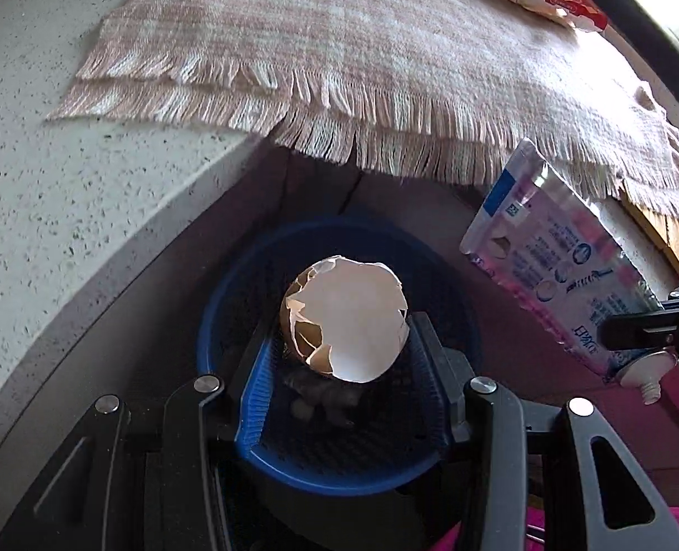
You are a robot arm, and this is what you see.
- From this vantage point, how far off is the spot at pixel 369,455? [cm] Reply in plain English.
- Its depth is about 32.7 centimetres.
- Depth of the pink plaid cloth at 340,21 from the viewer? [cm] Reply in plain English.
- It's roughly 17.2 centimetres from the lens.
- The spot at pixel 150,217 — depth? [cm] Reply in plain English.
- Close to 12.1 centimetres.
